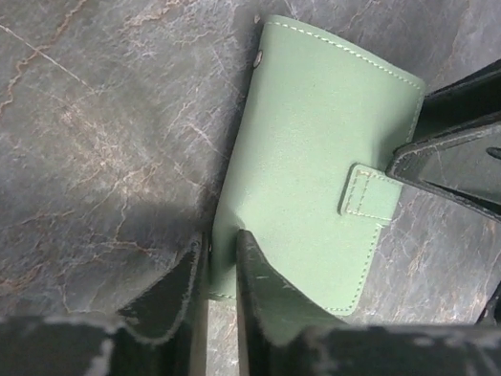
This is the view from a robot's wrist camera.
Aligning the TCP with the sage-green card holder located at (309, 194) requires a shift to the right.
